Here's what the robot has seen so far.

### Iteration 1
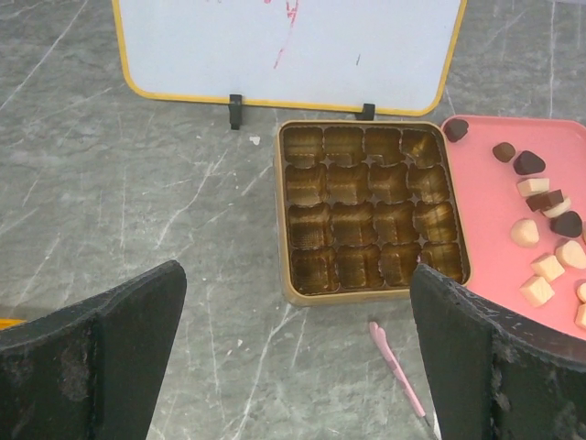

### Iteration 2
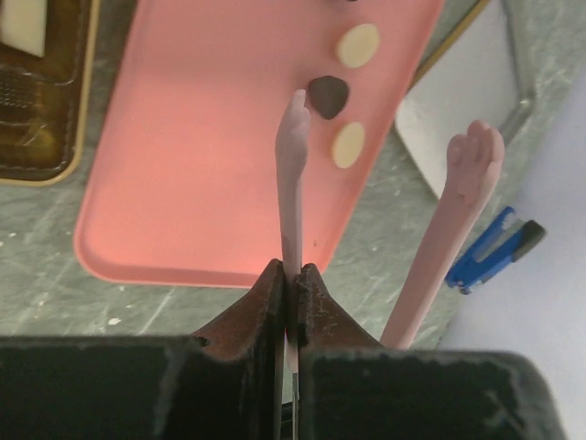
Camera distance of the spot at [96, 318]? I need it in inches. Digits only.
11.6

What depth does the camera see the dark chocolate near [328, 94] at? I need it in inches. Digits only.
11.7

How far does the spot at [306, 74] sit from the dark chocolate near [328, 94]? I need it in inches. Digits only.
0.9

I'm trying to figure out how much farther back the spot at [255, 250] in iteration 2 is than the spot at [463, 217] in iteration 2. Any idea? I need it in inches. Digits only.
9.2

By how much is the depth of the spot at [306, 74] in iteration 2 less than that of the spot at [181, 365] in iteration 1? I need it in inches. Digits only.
3.0

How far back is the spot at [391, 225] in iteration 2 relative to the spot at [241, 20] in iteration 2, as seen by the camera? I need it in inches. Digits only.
7.1

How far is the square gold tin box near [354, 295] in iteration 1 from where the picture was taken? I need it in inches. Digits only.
14.0

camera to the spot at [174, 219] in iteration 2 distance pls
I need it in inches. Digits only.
11.5

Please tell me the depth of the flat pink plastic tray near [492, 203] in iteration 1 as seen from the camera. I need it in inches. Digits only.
18.1

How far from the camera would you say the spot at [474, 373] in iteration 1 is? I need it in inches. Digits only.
3.5

